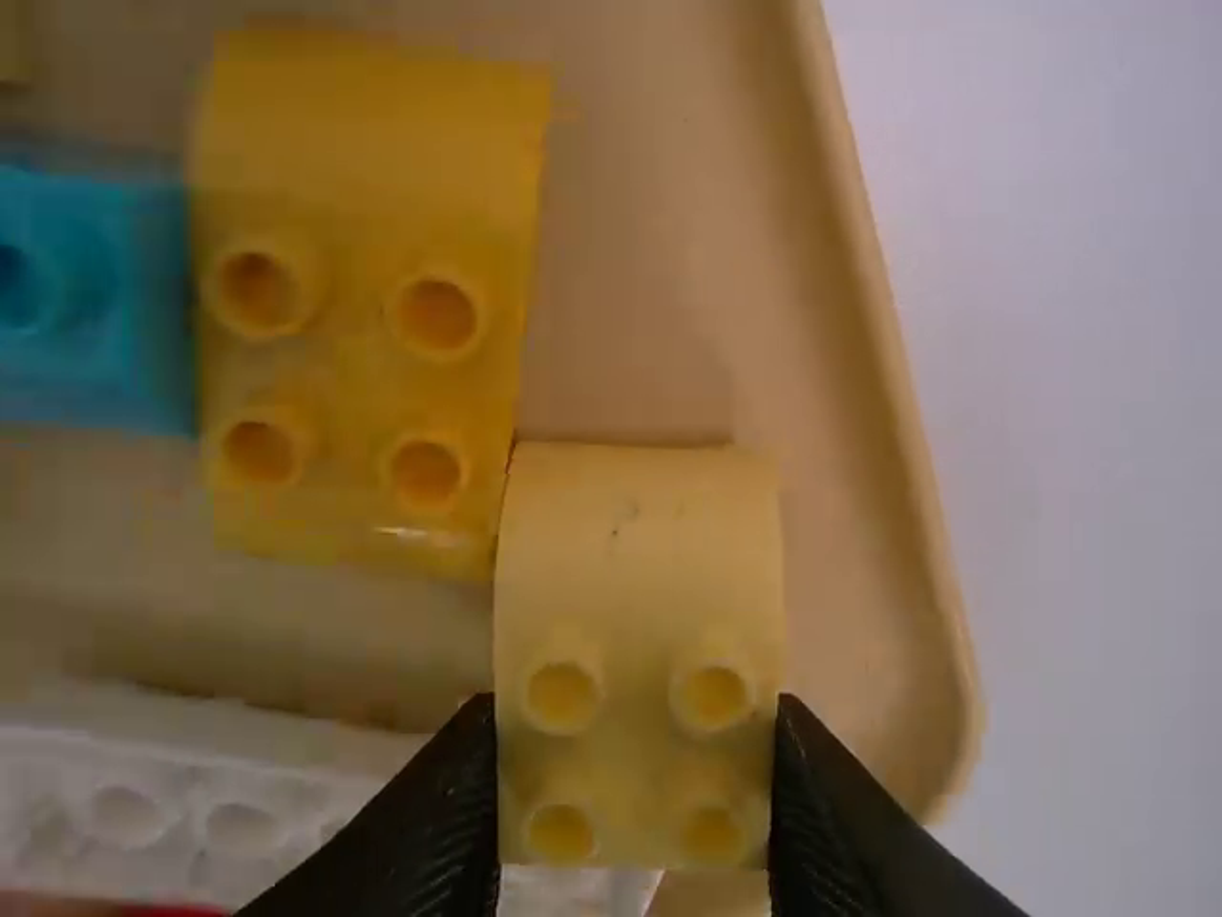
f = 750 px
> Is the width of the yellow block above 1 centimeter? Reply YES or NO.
YES
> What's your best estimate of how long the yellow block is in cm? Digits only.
5
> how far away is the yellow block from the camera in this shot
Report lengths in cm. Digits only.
8
